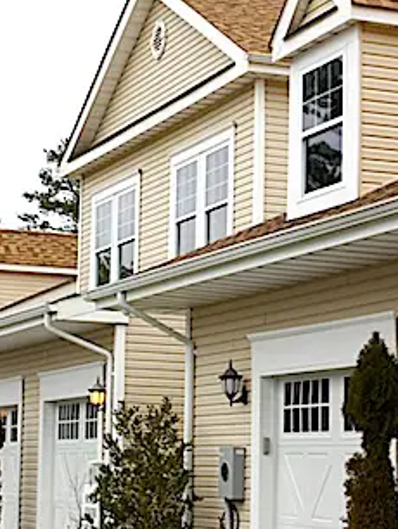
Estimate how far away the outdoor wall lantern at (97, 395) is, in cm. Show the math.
Opposite edges: (98, 377), (97, 408)
True size: about 36.9 cm
Size in pixels = sqrt((98 - 97)^2 + (408 - 377)^2) = 31 px
Focal length: about 1470 px
Distance = focal length * true size / size in pixels = 1470 * 36.9 / 31 = 1749.8 cm
